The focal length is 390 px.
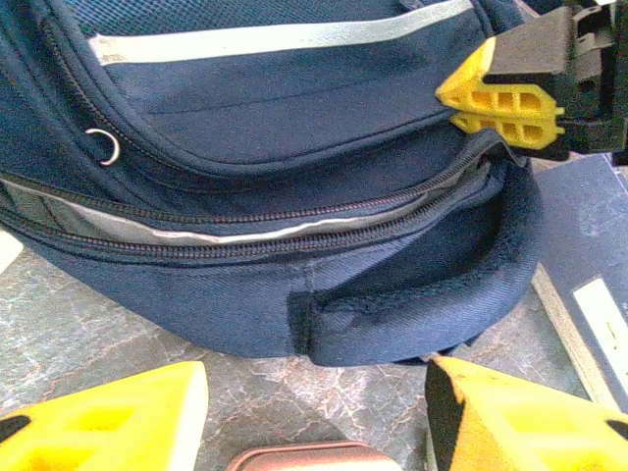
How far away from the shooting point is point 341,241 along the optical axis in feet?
0.48

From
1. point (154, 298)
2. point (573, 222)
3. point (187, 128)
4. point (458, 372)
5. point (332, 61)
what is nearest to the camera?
point (458, 372)

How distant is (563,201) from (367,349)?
0.653 feet

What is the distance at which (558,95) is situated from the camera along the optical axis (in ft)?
0.55

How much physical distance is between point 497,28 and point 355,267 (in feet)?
0.62

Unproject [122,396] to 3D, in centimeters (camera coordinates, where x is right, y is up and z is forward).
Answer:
(-3.6, -3.1, 7.4)

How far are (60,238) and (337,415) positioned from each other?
13.5 centimetres

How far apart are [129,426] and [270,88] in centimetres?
15.7

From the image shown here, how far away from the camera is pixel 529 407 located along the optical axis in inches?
2.73

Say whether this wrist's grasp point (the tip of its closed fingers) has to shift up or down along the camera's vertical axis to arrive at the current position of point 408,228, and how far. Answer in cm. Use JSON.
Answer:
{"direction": "up", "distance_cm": 3.8}

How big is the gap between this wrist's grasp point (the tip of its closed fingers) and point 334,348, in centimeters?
5.5

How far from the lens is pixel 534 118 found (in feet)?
0.60

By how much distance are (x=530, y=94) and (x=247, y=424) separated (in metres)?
0.20

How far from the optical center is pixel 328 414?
17.6 centimetres

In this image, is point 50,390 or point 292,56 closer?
point 50,390

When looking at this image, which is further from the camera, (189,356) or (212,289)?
(189,356)

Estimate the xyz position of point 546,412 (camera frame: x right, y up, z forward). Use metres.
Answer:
(0.042, -0.031, 0.068)

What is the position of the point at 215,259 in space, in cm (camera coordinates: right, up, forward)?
(-3.2, -0.8, 13.3)

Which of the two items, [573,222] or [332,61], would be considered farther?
[573,222]

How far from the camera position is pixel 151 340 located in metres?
0.16

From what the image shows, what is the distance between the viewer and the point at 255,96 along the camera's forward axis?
0.18 m

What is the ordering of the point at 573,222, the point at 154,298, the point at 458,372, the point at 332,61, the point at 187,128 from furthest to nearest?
1. the point at 573,222
2. the point at 332,61
3. the point at 187,128
4. the point at 154,298
5. the point at 458,372

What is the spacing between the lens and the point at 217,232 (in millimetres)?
132

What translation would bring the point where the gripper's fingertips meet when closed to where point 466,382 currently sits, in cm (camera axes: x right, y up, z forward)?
(3.0, 0.6, -1.8)

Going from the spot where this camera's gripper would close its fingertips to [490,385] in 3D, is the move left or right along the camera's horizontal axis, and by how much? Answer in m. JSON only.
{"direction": "right", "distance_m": 0.034}

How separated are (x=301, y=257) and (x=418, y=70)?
14.4 centimetres

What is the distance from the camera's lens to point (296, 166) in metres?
0.17
